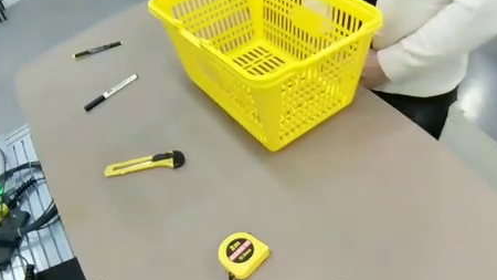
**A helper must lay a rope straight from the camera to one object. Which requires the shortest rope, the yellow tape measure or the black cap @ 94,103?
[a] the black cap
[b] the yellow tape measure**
b

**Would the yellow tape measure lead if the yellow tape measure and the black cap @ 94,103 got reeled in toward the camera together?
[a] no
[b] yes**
b

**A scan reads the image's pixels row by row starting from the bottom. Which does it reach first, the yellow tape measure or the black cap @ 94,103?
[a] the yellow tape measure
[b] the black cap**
a

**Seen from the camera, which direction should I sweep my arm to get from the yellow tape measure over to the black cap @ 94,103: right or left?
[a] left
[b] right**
a

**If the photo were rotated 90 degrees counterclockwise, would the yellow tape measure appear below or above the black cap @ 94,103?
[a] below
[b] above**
b

